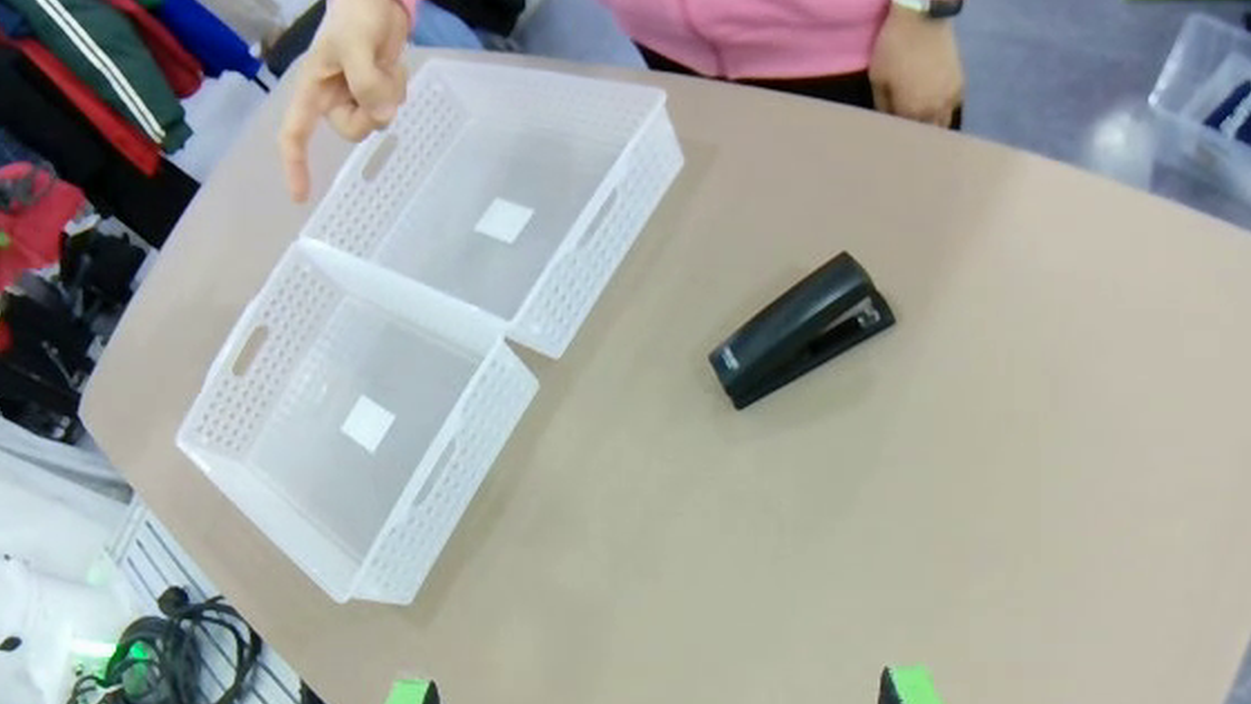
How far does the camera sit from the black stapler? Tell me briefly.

It's about 475 mm away.

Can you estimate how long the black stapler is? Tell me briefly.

109 mm.

